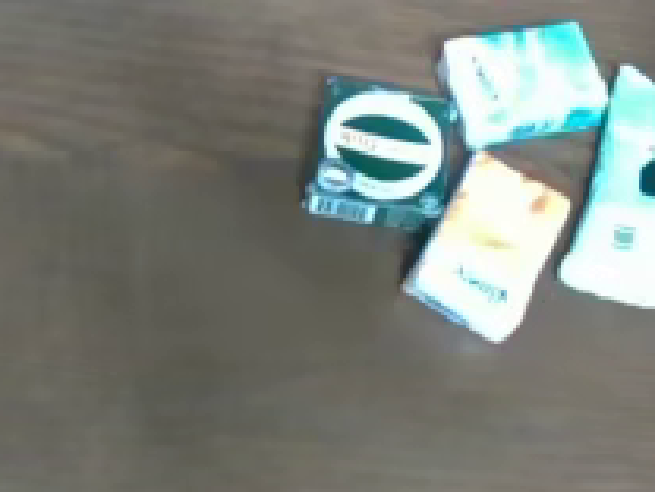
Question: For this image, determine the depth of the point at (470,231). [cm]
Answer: Approximately 46.4 cm

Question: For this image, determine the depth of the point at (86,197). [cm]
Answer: Approximately 47.9 cm

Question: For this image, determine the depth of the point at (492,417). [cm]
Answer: Approximately 46.2 cm

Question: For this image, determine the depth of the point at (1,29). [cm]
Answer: Approximately 50.8 cm

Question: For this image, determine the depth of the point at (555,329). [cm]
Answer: Approximately 48.4 cm

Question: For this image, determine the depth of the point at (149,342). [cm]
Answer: Approximately 45.5 cm

